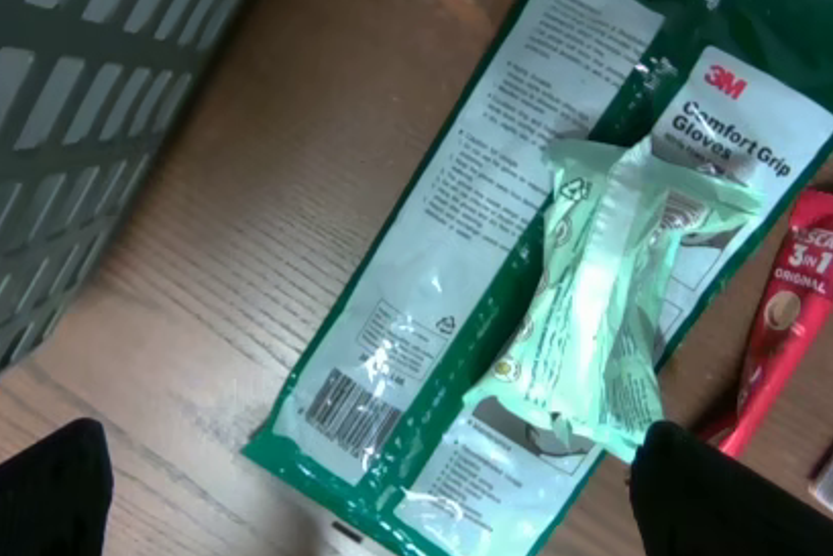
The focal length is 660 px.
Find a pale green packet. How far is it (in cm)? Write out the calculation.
Position in the image: (571, 377)
Edges: (544, 431), (661, 162)
Apparent size = sqrt((661 - 544)**2 + (431 - 162)**2) = 293 px
True size ~ 11.5 cm
Depth = focal length * true size / apparent size = 660 * 11.5 / 293 = 25.9 cm
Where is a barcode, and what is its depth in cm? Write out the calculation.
Position in the image: (349, 414)
Edges: (318, 394), (384, 438)
Apparent size = sqrt((384 - 318)**2 + (438 - 394)**2) = 79 px
True size ~ 3.5 cm
Depth = focal length * true size / apparent size = 660 * 3.5 / 79 = 29.2 cm
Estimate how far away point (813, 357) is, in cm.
27.9
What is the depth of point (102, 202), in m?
0.243
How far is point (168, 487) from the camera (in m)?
0.329
